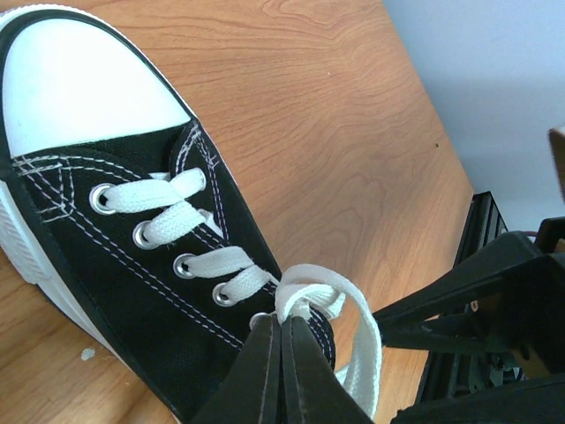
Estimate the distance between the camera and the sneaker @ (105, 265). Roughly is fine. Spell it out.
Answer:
eleven centimetres
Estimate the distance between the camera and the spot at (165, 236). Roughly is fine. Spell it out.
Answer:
eleven centimetres
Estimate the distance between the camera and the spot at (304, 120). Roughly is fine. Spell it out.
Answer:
twenty-seven centimetres
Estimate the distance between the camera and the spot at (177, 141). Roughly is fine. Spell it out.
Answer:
thirteen centimetres
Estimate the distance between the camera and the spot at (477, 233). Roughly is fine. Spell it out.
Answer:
forty-eight centimetres
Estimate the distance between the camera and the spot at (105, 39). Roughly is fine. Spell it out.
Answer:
twelve centimetres
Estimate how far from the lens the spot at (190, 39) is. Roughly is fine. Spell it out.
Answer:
twenty-one centimetres
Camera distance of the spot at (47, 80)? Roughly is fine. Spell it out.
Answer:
ten centimetres
